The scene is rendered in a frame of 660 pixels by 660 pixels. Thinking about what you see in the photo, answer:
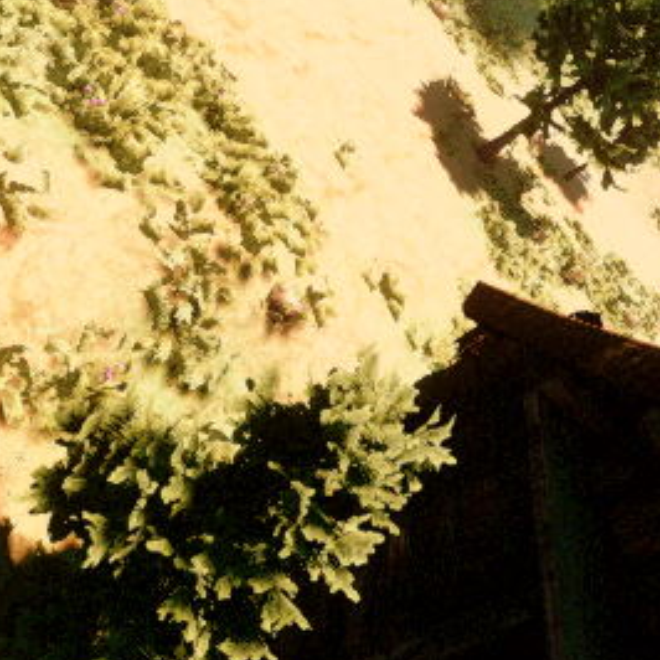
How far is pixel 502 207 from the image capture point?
14.2 metres

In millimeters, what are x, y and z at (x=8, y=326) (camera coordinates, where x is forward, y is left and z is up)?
(6476, 2319, 98)

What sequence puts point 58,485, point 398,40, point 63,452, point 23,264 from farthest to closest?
1. point 398,40
2. point 63,452
3. point 23,264
4. point 58,485

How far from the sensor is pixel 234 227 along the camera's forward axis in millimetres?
8119

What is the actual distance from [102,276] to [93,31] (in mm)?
2589

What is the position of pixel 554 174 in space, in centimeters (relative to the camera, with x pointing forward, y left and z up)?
(1777, -530, 365)

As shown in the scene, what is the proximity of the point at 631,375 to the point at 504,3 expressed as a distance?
2009cm

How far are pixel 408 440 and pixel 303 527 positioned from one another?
682 mm

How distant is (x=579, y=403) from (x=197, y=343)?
13.1ft

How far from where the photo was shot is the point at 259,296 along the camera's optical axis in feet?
27.2

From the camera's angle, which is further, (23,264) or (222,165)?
(222,165)

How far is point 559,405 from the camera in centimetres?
497

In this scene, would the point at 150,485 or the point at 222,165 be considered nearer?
the point at 150,485

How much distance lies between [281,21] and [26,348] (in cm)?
644

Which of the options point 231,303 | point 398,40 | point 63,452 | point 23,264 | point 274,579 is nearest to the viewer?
point 274,579

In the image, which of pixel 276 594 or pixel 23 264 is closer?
pixel 276 594

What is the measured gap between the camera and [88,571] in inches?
229

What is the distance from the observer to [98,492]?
4.90 m

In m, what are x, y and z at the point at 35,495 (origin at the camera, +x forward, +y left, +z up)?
(4.87, 1.54, -0.84)

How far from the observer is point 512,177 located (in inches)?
620

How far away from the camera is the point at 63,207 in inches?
267

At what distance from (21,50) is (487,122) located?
11.3 m

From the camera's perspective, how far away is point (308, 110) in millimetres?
10383
